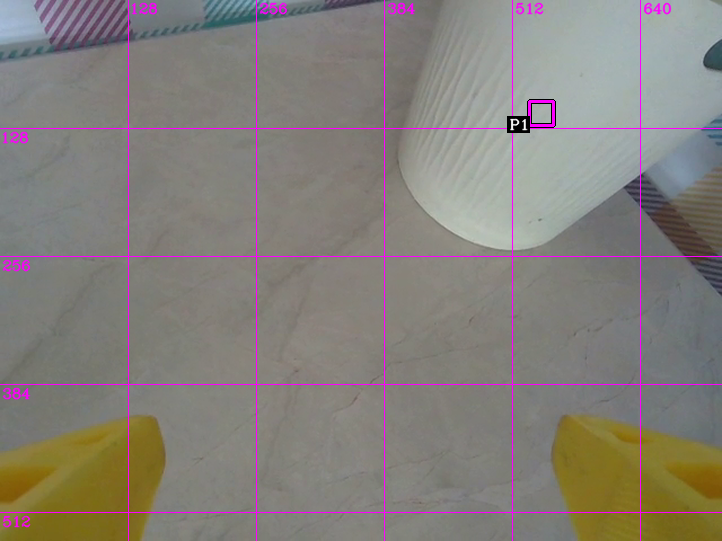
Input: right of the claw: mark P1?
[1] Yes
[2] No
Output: [1] Yes
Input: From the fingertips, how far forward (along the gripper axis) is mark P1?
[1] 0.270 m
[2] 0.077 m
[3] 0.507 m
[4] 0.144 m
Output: [1] 0.270 m
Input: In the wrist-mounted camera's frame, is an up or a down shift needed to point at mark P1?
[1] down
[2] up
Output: [2] up
